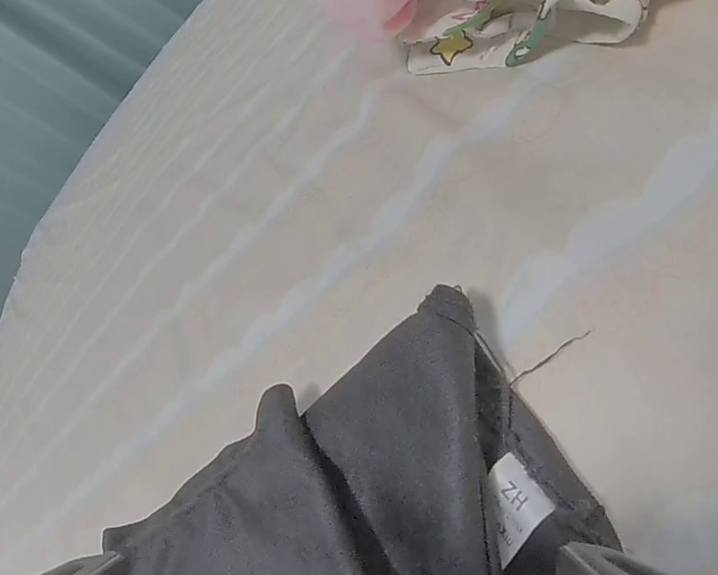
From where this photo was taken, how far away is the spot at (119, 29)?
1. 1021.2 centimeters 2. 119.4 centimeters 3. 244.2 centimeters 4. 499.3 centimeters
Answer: 2. 119.4 centimeters
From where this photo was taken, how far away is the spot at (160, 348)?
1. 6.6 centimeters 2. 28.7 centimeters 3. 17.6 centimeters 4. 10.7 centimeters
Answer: 2. 28.7 centimeters
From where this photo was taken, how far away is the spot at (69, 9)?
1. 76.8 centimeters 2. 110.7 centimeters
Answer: 2. 110.7 centimeters
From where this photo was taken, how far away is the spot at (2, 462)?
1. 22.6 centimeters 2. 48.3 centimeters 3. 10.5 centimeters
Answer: 2. 48.3 centimeters
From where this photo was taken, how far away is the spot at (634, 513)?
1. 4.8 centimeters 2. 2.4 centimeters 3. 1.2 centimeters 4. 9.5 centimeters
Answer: 4. 9.5 centimeters
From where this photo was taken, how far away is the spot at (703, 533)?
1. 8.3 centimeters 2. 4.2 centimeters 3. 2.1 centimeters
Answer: 1. 8.3 centimeters
